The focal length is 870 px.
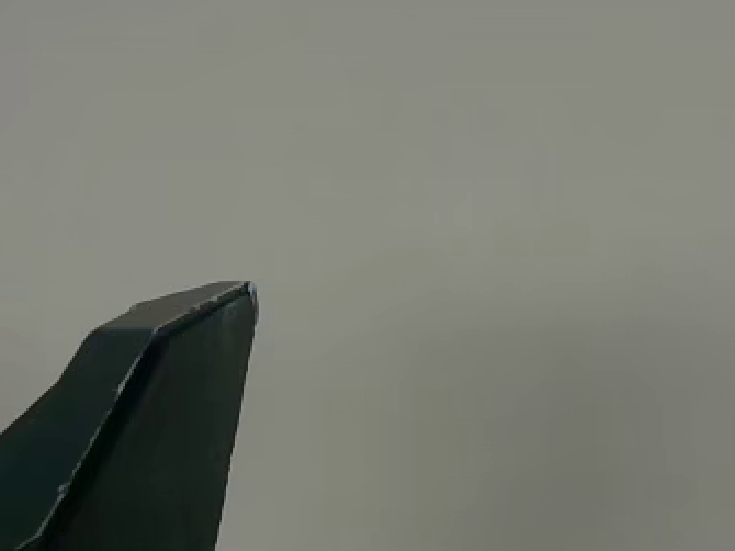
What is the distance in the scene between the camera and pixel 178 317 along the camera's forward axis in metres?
0.085

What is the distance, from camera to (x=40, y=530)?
0.204 feet

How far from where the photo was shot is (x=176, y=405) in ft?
0.265

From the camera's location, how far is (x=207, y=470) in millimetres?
89

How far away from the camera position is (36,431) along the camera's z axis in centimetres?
7.0

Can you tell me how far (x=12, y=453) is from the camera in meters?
0.069
